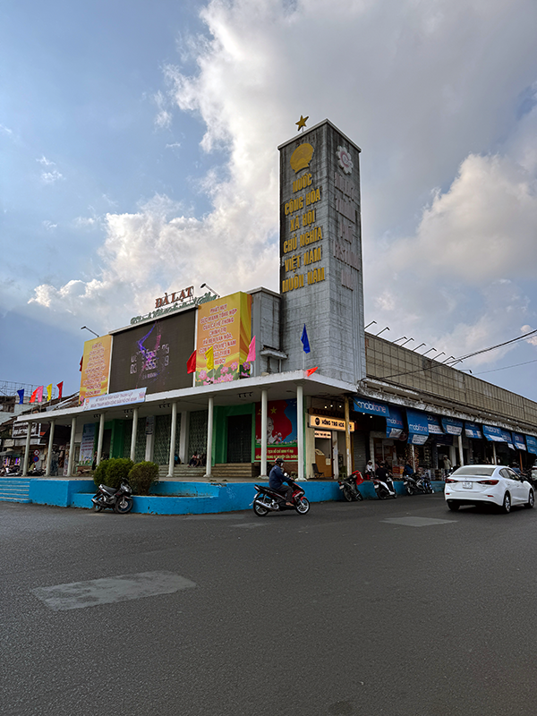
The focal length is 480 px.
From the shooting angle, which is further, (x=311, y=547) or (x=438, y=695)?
(x=311, y=547)

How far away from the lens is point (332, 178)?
27547 mm

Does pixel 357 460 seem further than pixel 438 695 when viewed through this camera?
Yes

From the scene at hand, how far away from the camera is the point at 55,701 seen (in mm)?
2904

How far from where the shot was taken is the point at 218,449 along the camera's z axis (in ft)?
90.0

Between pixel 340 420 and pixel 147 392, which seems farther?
pixel 147 392

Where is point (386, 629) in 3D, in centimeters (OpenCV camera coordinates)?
(100, 231, 410)

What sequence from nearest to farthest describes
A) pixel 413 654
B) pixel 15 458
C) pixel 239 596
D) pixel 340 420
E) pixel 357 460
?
pixel 413 654 → pixel 239 596 → pixel 340 420 → pixel 357 460 → pixel 15 458

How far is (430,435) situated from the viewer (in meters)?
28.7

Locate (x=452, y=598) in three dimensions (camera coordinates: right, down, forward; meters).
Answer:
(1.90, 2.48, 4.98)

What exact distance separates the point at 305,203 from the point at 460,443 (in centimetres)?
1751

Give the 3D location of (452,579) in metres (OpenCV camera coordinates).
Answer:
(2.18, 2.63, 5.71)

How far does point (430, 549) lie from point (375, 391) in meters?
16.0

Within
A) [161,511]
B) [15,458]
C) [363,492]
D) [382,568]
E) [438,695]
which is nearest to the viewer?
[438,695]

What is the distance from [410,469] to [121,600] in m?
20.8

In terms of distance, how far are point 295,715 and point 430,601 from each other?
8.55 ft

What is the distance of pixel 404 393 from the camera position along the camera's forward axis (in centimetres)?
2619

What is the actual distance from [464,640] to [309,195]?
87.4 ft

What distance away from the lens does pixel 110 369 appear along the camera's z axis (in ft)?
110

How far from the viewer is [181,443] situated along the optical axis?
29.0m

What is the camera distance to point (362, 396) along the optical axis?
890 inches

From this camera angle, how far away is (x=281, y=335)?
89.3ft

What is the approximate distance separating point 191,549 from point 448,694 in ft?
17.8
